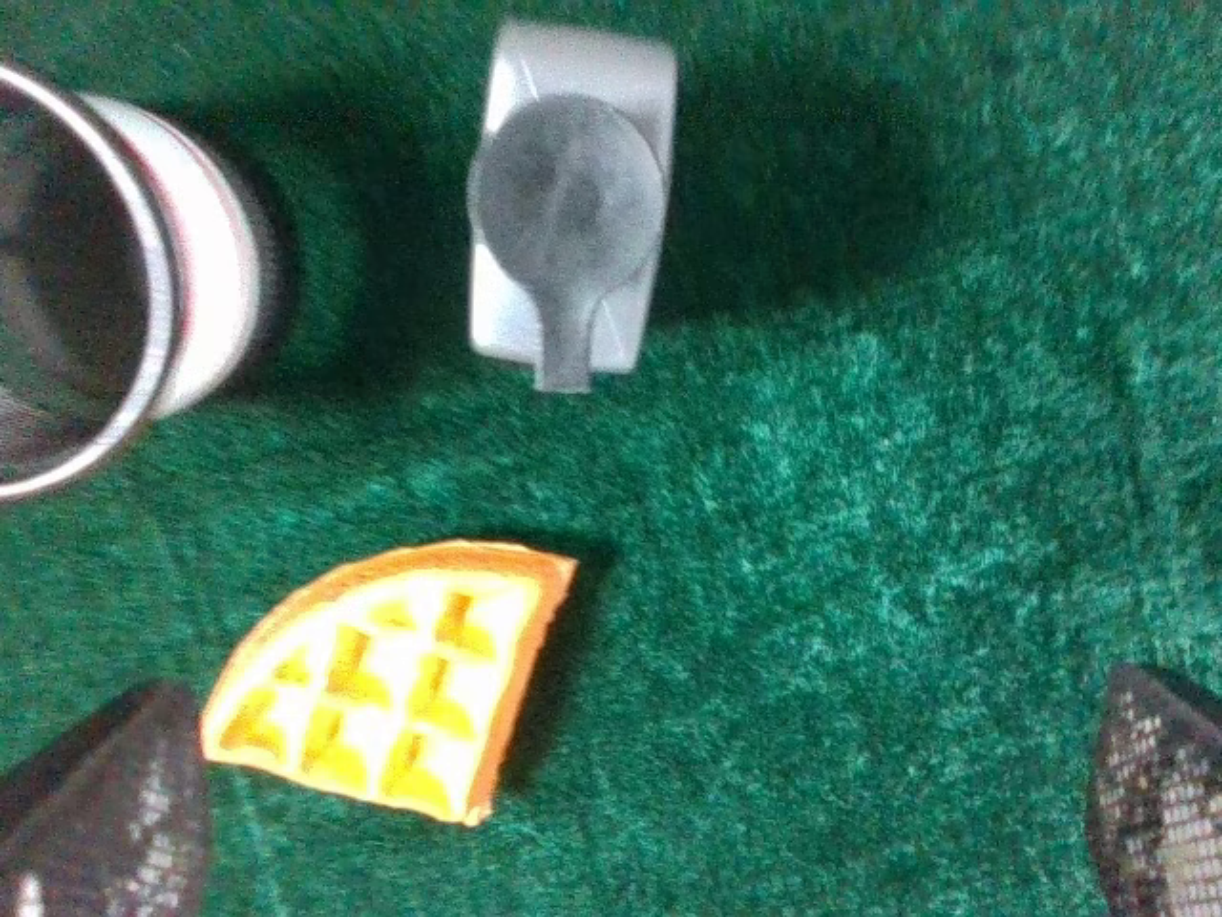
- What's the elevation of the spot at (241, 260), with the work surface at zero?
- It's 0.042m up.
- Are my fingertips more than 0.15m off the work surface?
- yes
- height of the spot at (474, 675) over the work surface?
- Its height is 0.033m.
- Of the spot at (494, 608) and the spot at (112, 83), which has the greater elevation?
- The spot at (494, 608) is higher.
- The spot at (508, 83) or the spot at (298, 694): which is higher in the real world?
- It's the spot at (508, 83).
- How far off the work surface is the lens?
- It's 0.328m up.
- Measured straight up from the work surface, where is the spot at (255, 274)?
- Its height is 0.033m.
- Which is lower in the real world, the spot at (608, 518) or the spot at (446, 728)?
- The spot at (608, 518) is lower.
